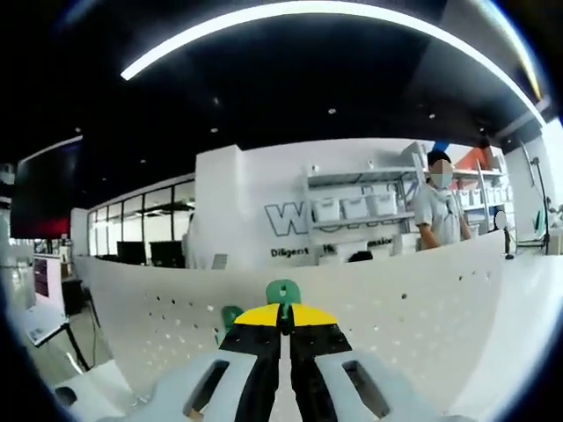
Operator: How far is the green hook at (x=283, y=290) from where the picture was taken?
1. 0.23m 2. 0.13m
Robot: 2. 0.13m
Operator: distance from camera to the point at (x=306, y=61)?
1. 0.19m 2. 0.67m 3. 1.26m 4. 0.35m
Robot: 3. 1.26m
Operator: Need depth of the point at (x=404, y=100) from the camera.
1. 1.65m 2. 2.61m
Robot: 1. 1.65m
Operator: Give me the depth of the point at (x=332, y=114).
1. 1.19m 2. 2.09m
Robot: 2. 2.09m
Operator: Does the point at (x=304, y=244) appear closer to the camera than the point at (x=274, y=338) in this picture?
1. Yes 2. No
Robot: 2. No
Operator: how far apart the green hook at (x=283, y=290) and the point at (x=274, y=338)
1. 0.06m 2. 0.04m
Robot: 1. 0.06m
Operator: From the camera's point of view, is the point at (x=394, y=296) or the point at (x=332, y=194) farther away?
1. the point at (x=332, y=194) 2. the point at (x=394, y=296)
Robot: 1. the point at (x=332, y=194)
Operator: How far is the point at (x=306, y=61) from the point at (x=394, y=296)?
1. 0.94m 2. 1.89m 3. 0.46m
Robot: 2. 1.89m
